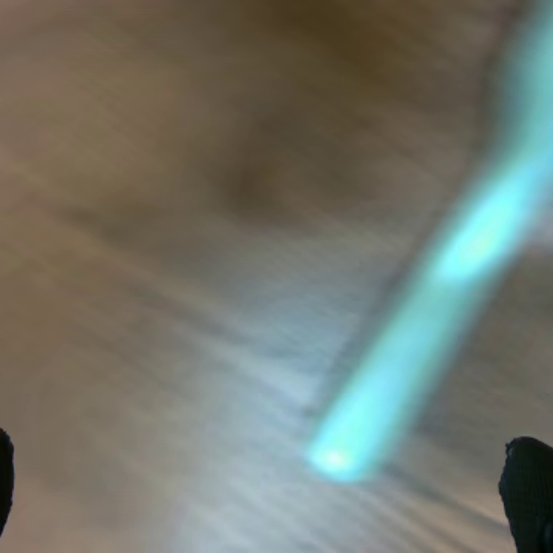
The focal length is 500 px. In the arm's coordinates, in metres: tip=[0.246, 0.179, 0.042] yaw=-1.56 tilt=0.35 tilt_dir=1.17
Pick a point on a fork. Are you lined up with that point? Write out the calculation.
Fork: at (461, 261)
Spot straight below the gripper: (318, 343)
Gap right in the picture: about 0.035 m
Gap up in the picture: about 0.028 m
Picture right, in the arm's axes = (cos(yaw), sin(yaw)) = (cos(-1.56), sin(-1.56)) = (0.011, -1.000)
Picture up, in the arm's axes = (-sin(yaw), cos(yaw)) = (1.000, 0.011)
Move = gap right * picture right + gap up * picture up = 0.035 * (0.011, -1.000) + 0.028 * (1.000, 0.011) = (0.028, -0.035) m
Target = tip + move = (0.246, 0.179) + (0.028, -0.035) = (0.274, 0.144) m
Length of the move = sqrt(0.028^2 + (-0.035)^2) = 0.045 m
Lined up (within 0.02 m)? 0.045 >= 0.02, so no
